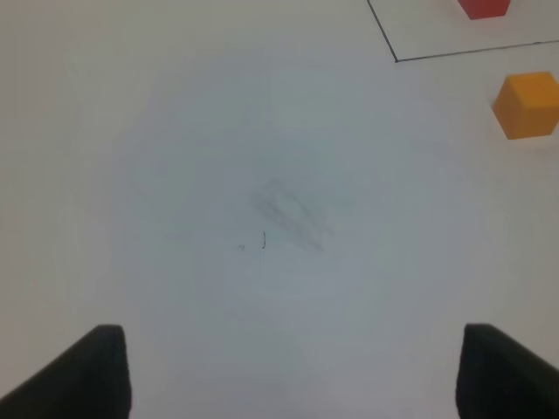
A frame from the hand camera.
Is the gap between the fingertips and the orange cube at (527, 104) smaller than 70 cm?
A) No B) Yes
B
